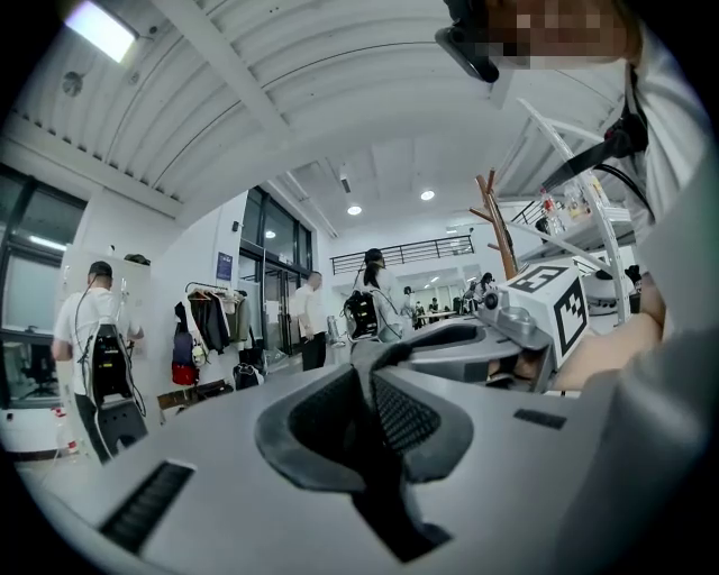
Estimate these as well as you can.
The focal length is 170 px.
I want to know how far pixel 327,202 is from the camera. Measure in m. Format: JSON
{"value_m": 5.34}

What depth does the camera see the clothes rail at, in m? Format: JSON
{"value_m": 1.87}

